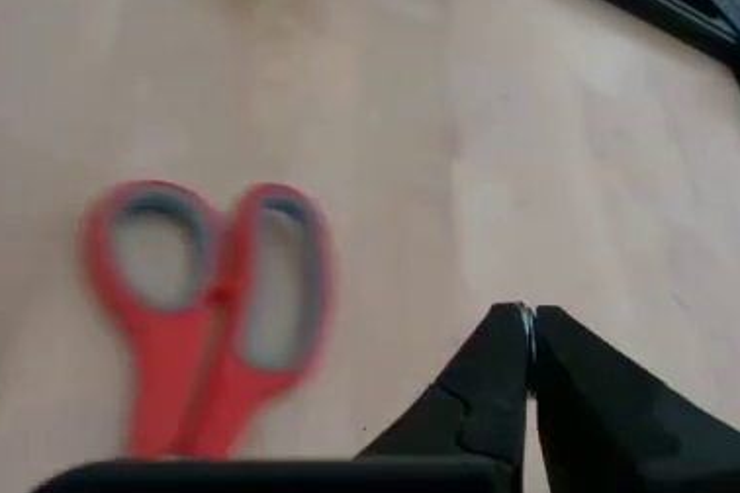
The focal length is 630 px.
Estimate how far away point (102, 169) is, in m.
0.199
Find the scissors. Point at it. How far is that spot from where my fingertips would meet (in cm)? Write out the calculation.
Where the fingertips would meet: at (524, 330), depth ≈ 10.9 cm
Scissors: at (206, 386), depth ≈ 17.5 cm
Forward = object depth - fingertip depth = 17.5 - 10.9 = 6.6 cm
Right of the fingertips ≈ -8.2 cm
Down from the fingertips ≈ 2.7 cm
Distance = sqrt(forward^2 + right^2 + down^2) = sqrt(6.6^2 + (-8.2)^2 + 2.7^2) = 10.9 cm
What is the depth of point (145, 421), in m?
0.163
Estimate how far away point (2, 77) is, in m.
0.198
